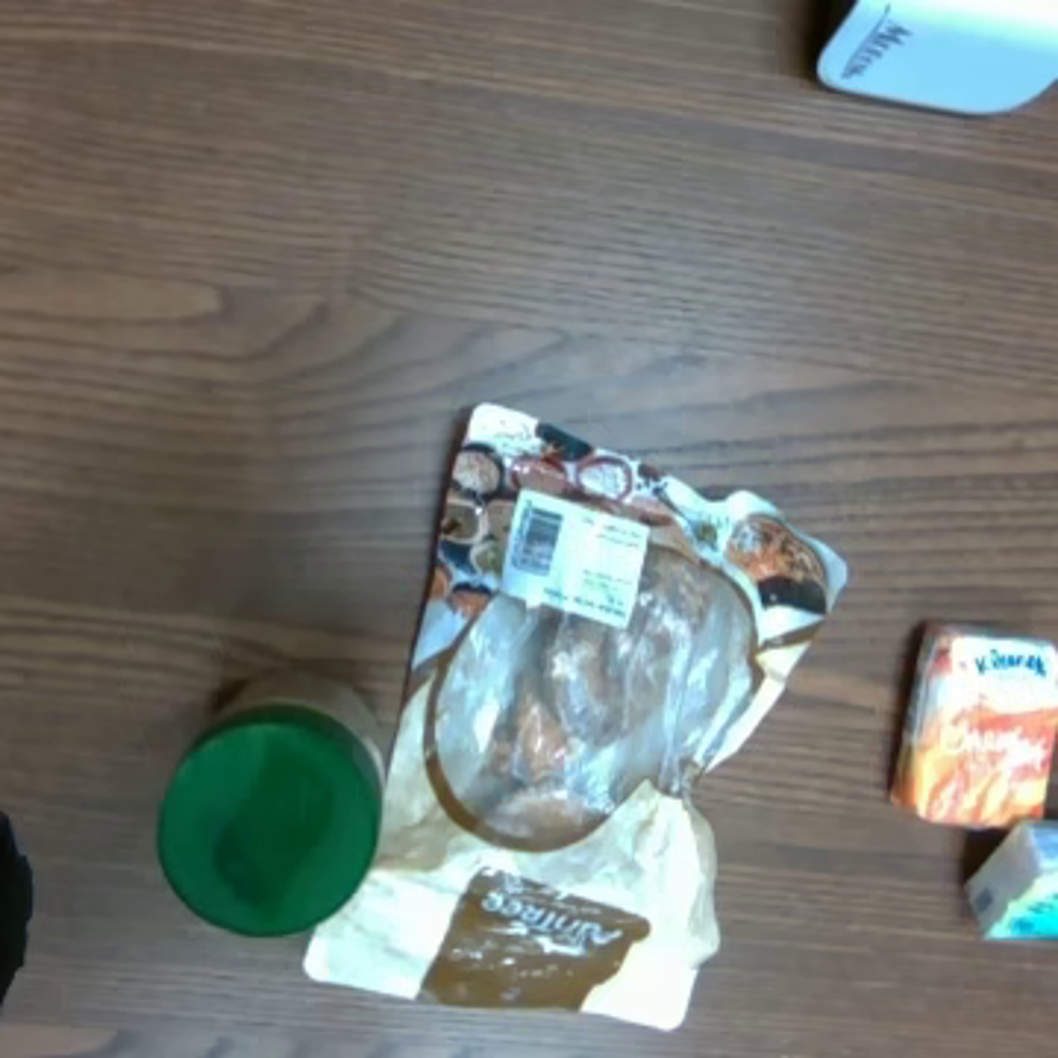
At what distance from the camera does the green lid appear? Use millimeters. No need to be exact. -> 282
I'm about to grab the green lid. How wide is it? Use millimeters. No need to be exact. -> 62
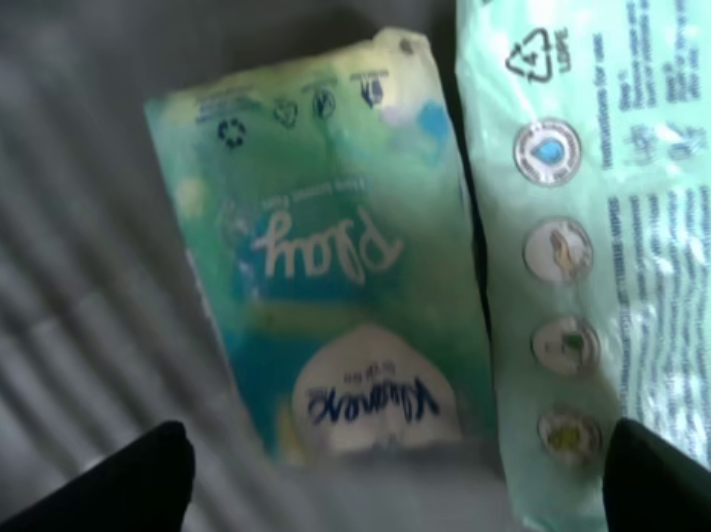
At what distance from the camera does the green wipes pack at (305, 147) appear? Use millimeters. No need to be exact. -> 87
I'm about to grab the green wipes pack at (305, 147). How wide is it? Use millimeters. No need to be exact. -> 52
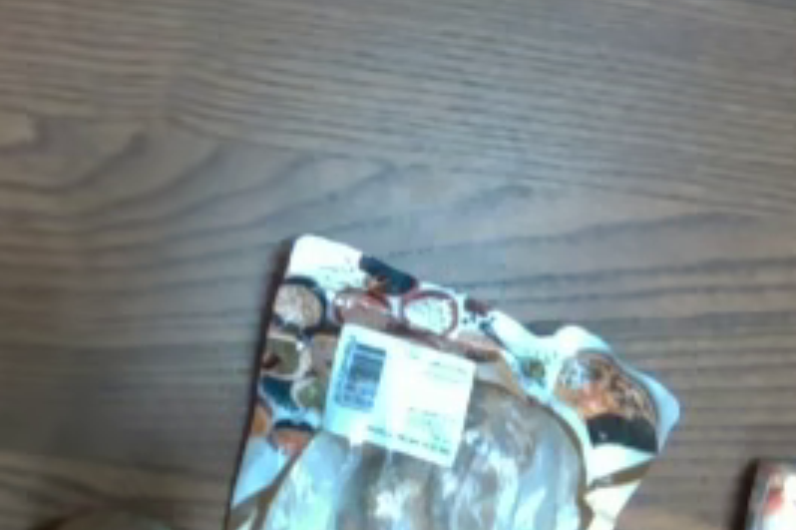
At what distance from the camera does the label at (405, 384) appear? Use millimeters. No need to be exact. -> 340
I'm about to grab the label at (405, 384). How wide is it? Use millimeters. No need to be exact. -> 48
